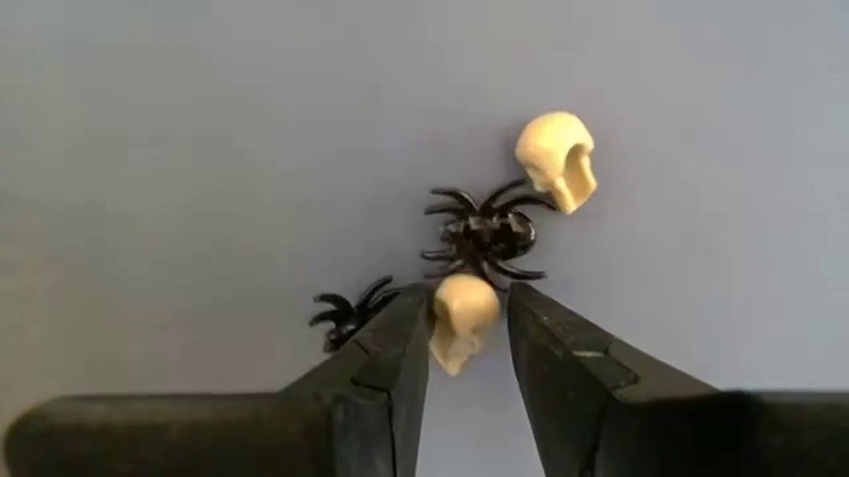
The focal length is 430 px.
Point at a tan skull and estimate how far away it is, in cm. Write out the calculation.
Position in the image: (467, 309)
Endpoints: (436, 358), (481, 279)
Size in the image = √((481 - 436)² + (358 - 279)²) = 91 px
Physical size ≈ 2.3 cm
Depth = focal length × physical size / size in the image = 430 × 2.3 / 91 = 10.9 cm
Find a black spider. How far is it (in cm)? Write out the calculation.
Position in the image: (487, 236)
Endpoints: (484, 277), (491, 193)
Size in the image = √((491 - 484)² + (277 - 193)²) = 84 px
Physical size ≈ 2.1 cm
Depth = focal length × physical size / size in the image = 430 × 2.1 / 84 = 10.8 cm
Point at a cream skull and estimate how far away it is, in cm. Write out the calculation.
Position in the image: (555, 145)
Endpoints: (531, 178), (592, 141)
Size in the image = √((592 - 531)² + (178 - 141)²) = 71 px
Physical size ≈ 1.5 cm
Depth = focal length × physical size / size in the image = 430 × 1.5 / 71 = 9.1 cm
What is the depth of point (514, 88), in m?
0.108
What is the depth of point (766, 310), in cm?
12.5
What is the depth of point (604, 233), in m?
0.116
